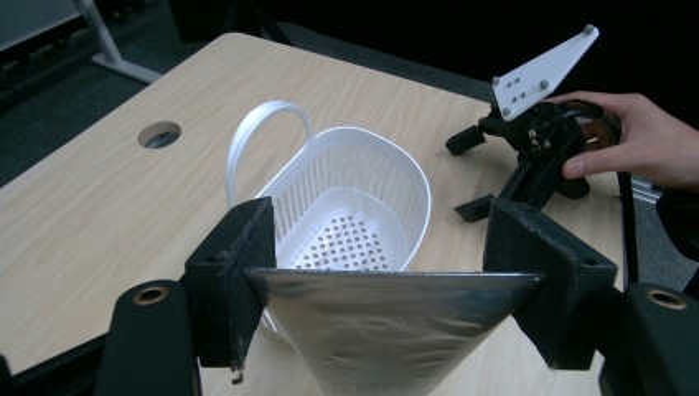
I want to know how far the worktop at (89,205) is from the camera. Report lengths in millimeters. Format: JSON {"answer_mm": 361}
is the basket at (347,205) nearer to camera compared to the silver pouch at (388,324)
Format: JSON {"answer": false}
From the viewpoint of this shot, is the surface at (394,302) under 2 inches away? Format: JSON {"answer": false}
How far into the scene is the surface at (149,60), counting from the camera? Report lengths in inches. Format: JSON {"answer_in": 65.8}
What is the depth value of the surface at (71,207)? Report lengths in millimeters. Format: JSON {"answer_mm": 359}
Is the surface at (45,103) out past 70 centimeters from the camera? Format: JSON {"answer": true}
